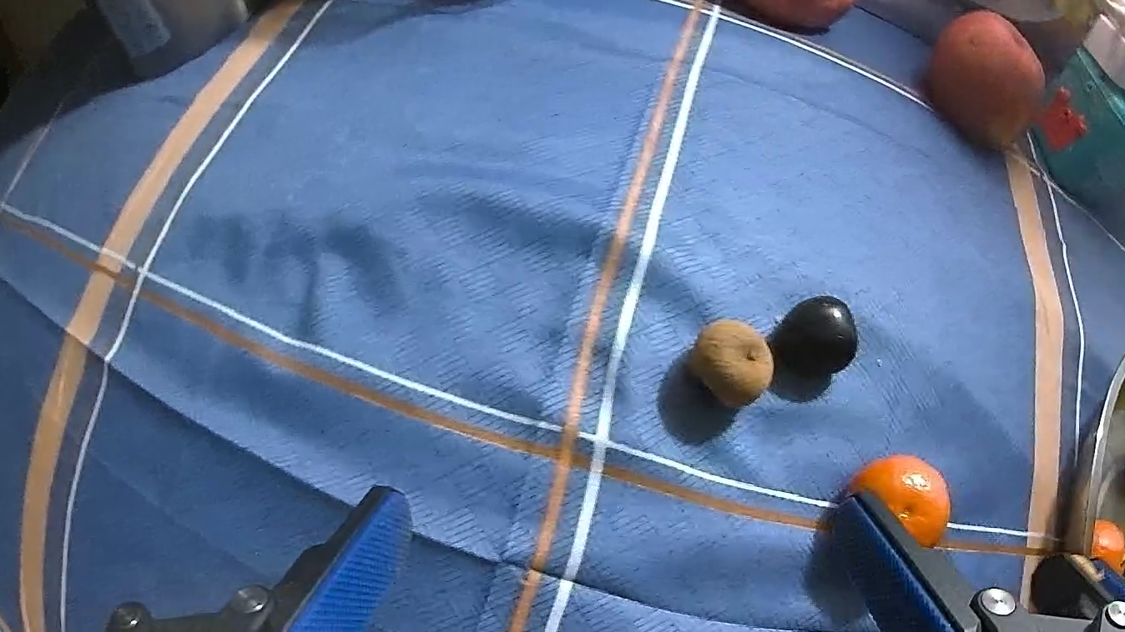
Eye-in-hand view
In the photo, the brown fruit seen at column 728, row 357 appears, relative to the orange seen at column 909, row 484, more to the left.
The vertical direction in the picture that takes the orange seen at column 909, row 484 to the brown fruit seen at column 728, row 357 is up.
